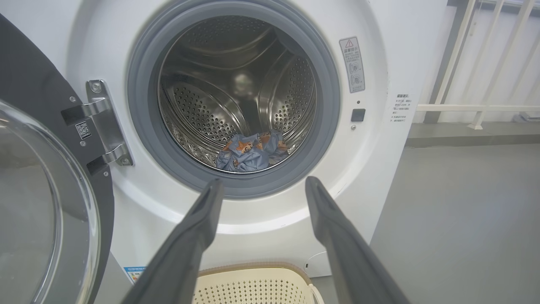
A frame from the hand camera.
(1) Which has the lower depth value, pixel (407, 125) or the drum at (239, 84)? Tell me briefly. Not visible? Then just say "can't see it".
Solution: It's pixel (407, 125).
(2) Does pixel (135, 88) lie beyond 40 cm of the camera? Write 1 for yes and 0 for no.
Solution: 0
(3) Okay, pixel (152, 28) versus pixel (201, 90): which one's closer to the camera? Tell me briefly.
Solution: That's pixel (152, 28).
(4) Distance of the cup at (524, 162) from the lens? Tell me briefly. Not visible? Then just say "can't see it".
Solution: can't see it
